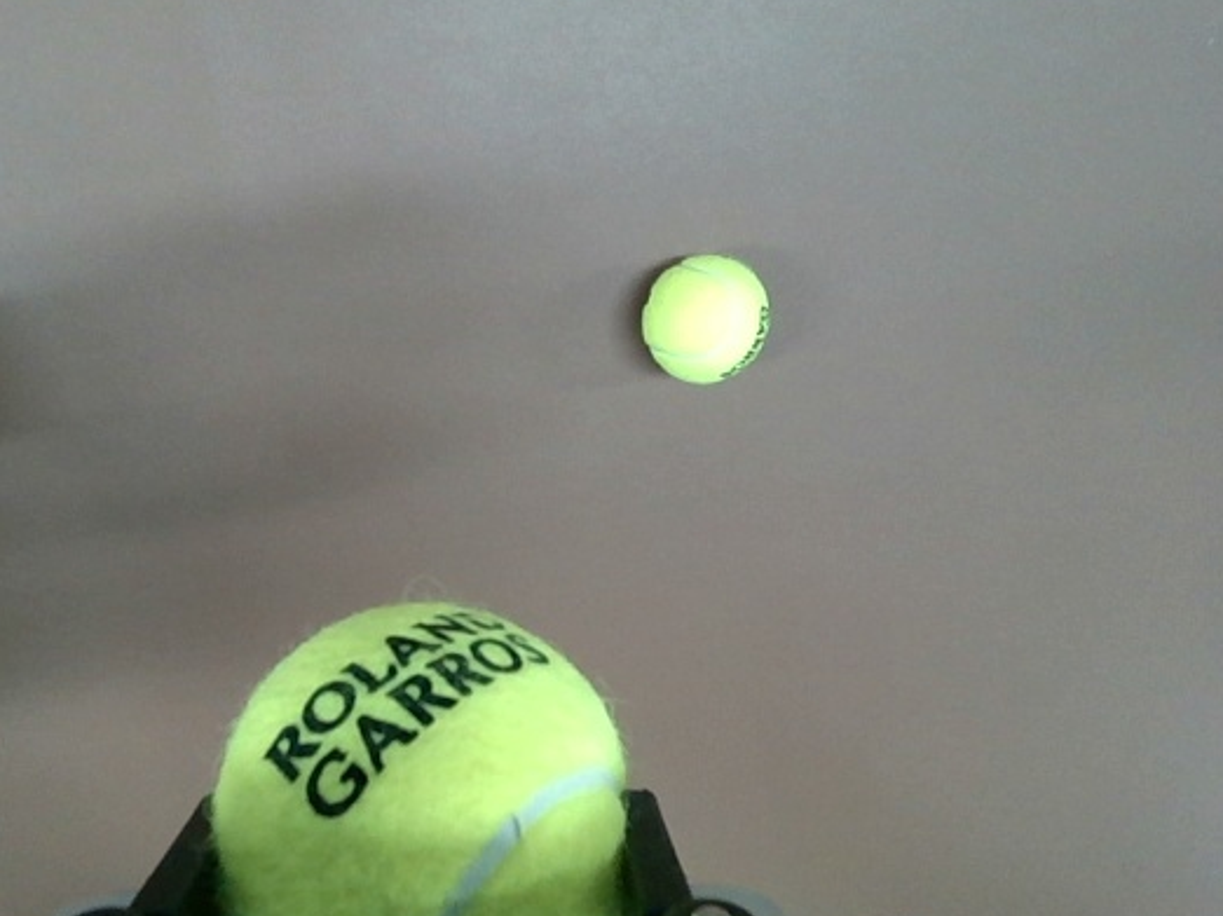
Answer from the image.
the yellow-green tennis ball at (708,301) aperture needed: 6 cm
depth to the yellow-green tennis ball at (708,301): 46 cm
